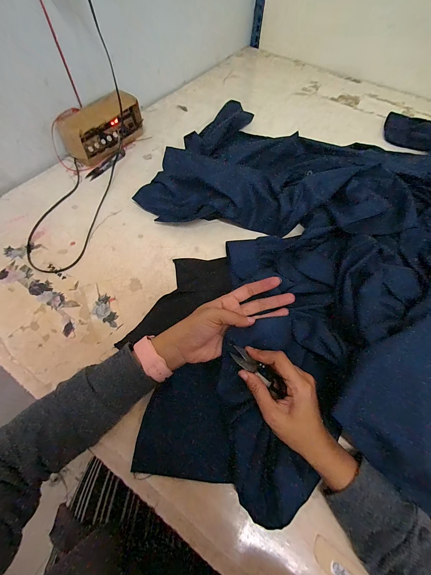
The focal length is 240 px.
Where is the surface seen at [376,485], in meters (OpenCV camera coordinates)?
(0.171, 0.211, 0.259)

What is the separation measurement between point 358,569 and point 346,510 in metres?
0.067

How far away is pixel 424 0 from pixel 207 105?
639 mm

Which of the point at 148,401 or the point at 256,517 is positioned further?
the point at 148,401

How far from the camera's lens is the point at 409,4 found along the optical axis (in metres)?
0.675

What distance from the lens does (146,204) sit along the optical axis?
1.598 feet

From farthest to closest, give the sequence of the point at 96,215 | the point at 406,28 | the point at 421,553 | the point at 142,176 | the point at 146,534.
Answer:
the point at 406,28 → the point at 142,176 → the point at 96,215 → the point at 146,534 → the point at 421,553

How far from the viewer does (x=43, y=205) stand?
0.492 meters

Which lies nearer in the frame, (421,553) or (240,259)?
(421,553)

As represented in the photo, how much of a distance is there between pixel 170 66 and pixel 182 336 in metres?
0.806

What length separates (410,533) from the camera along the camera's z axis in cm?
23.5

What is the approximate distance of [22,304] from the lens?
1.297 feet

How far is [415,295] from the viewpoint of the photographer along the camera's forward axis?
360 mm

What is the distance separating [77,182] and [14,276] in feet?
0.793

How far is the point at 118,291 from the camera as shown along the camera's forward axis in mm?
415

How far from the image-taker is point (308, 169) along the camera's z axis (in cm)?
47.4

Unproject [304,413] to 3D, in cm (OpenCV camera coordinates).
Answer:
(9.8, 14.0, 26.9)

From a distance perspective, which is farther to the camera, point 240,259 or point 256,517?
point 240,259

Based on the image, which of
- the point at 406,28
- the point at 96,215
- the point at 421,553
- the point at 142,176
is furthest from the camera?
the point at 406,28

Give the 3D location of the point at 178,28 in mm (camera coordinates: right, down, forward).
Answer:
(-100, -707, 666)

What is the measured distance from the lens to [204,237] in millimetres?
478

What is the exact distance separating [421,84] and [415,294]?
815mm

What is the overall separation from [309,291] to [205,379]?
0.666ft
